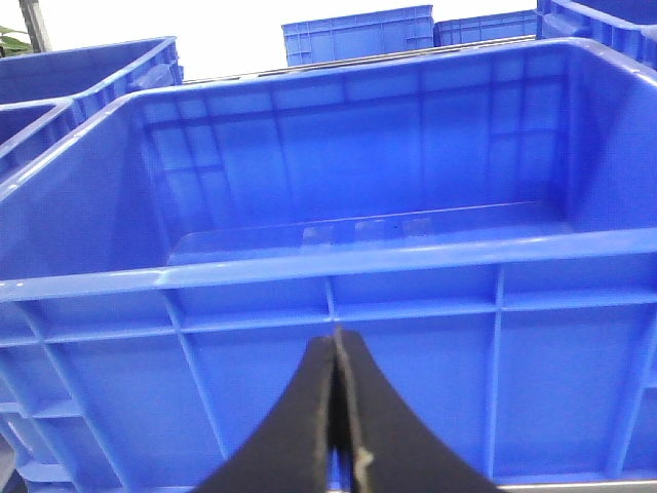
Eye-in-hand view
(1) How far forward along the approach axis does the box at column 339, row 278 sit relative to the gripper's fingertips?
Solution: 82 mm
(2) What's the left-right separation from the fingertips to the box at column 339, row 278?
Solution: right by 3 mm
